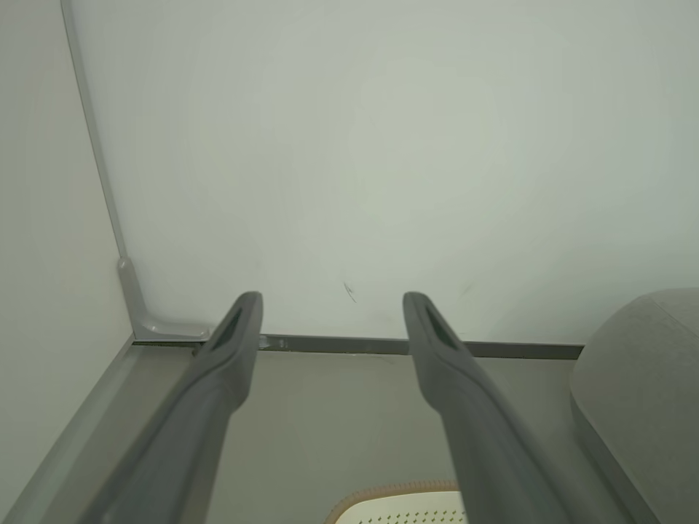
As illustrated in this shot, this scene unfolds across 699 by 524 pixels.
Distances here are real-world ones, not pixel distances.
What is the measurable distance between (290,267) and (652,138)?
0.757 meters

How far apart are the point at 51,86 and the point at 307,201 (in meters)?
0.451

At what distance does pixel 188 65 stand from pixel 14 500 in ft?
2.328

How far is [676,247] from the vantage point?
78.3 cm

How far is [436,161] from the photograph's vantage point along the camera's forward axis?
0.680 metres

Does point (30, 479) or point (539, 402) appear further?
point (539, 402)

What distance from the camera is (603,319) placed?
87.1 centimetres

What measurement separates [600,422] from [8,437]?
884mm

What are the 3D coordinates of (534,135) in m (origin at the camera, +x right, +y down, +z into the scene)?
(0.344, -0.235, 0.661)

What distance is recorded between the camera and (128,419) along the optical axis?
677 millimetres

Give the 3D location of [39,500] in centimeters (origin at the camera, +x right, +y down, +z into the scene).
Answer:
(-48.5, 37.6, 52.7)

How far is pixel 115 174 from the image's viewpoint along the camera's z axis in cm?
66.8

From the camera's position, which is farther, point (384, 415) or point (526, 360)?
point (526, 360)

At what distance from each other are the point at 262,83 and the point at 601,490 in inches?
36.21

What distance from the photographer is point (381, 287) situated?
2.660 ft

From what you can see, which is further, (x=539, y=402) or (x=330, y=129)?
(x=539, y=402)

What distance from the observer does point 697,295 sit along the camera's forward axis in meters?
0.532

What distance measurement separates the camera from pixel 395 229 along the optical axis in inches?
29.27

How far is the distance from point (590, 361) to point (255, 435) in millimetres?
612

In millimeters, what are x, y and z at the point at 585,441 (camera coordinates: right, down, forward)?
(430, 327, 652)

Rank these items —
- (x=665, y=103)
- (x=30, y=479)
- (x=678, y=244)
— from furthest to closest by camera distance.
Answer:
(x=678, y=244), (x=665, y=103), (x=30, y=479)

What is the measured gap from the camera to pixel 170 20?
0.557 meters

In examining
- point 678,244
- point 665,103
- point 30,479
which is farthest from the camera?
point 678,244
